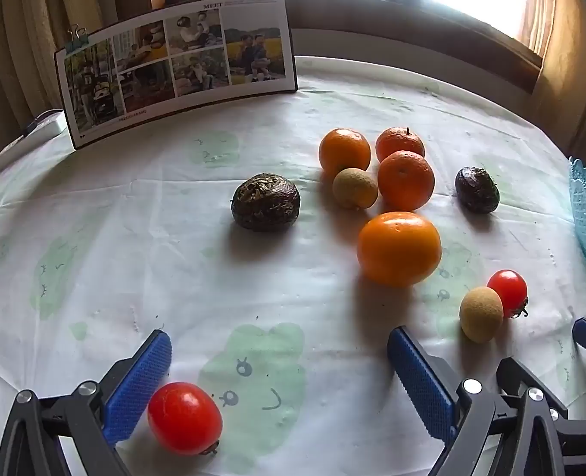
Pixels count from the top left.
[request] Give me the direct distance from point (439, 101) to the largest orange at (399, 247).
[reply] Around 35.8 centimetres.
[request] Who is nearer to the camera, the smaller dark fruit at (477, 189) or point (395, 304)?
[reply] Looks like point (395, 304).
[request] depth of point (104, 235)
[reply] The camera is 14.8 centimetres from point (104, 235).
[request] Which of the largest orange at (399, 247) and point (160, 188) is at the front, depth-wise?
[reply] The largest orange at (399, 247) is closer.
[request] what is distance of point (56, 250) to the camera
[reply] Its depth is about 13.9 centimetres.
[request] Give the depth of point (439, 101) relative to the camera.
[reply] Point (439, 101) sits about 32.7 centimetres away.
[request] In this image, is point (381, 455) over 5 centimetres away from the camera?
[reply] Yes
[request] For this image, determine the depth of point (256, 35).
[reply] Its depth is about 24.8 centimetres.
